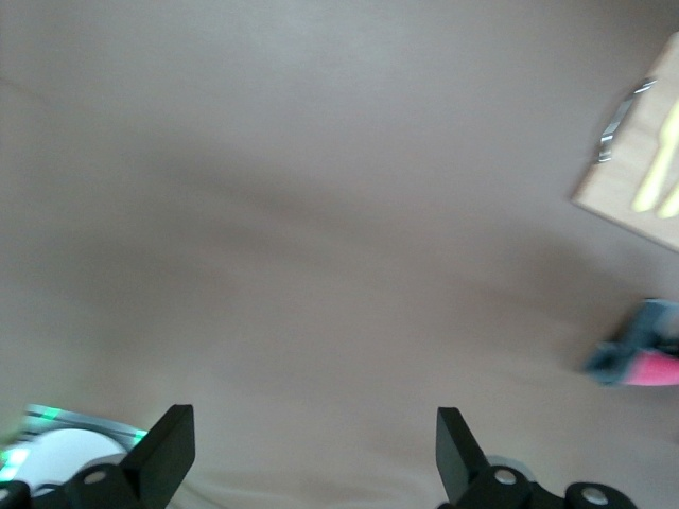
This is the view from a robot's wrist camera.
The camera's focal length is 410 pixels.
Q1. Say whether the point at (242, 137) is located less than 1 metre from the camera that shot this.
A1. Yes

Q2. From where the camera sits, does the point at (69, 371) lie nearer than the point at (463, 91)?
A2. No

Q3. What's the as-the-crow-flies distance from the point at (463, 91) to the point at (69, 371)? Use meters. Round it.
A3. 0.67

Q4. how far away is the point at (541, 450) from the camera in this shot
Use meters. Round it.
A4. 0.79

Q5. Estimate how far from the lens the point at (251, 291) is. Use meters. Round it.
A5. 0.58

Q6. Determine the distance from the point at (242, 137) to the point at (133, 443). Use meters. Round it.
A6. 0.52

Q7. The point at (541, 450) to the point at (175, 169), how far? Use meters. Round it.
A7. 0.81

